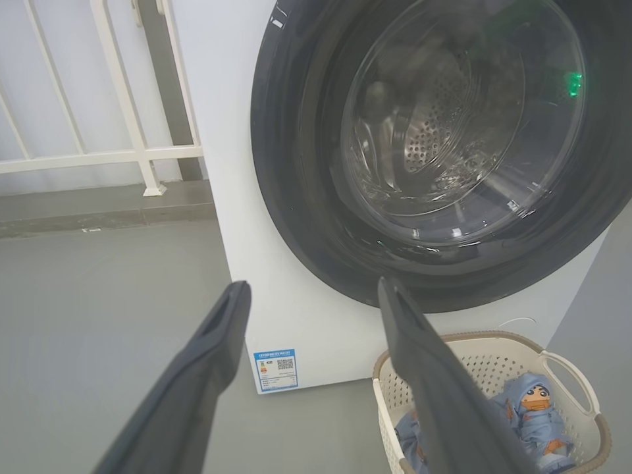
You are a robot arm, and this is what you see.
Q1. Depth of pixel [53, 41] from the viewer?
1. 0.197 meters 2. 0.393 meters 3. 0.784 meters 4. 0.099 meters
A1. 3.

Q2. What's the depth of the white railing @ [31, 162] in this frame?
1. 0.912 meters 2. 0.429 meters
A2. 1.

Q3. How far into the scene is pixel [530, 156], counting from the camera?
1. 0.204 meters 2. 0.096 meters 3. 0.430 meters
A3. 3.

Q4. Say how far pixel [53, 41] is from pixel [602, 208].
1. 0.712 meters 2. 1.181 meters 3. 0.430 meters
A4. 2.

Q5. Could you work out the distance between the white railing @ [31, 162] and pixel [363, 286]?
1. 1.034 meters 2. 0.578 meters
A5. 1.

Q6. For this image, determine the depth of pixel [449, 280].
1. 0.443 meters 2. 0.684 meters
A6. 1.

